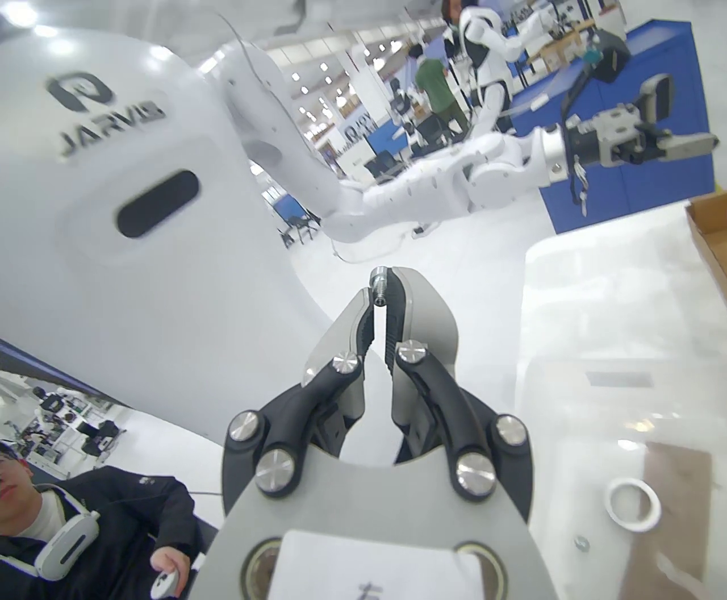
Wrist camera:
How far is pixel column 545, row 287 from pixel column 354, row 211? [millimetres] Around 386 millimeters, point to point.
Estimate depth: pixel column 162, row 207. [millimetres] I'd say 189 millimeters.
Need the closer of pixel column 354, row 198 and pixel column 129, row 178 to the camera. The closer one is pixel column 129, row 178.
